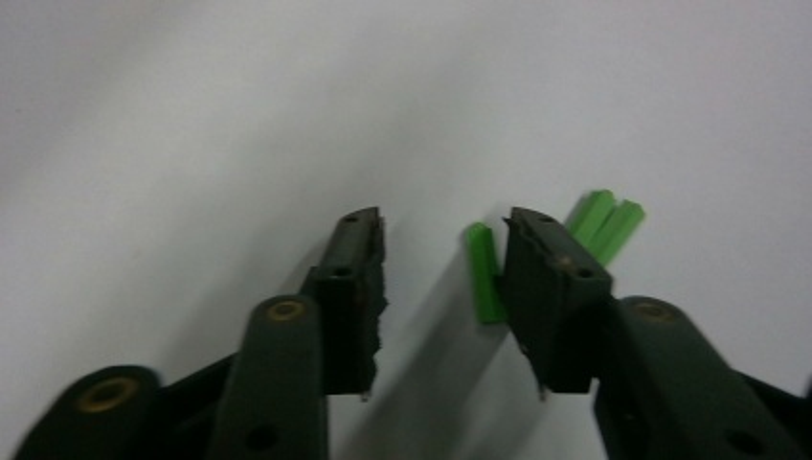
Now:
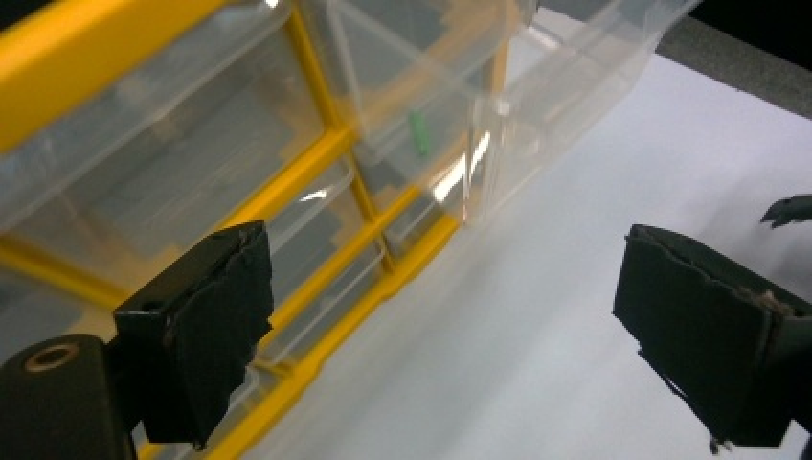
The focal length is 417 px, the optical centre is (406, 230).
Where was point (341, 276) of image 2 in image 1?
out of view
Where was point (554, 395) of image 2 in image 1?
out of view
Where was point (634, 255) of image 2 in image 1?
on the gripper
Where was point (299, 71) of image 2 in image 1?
out of view
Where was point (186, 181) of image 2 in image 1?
out of view
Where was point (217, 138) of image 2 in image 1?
out of view
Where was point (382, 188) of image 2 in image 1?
out of view
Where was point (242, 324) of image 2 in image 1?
on the gripper
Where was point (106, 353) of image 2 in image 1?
on the gripper
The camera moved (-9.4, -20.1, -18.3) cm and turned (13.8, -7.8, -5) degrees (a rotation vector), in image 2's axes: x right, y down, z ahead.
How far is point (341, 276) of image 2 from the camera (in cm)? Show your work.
Match in image 1: out of view, so can't triangulate
Depth ≈ 29.1 cm
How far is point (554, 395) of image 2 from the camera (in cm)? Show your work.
Match in image 1: out of view, so can't triangulate
Depth ≈ 33.8 cm
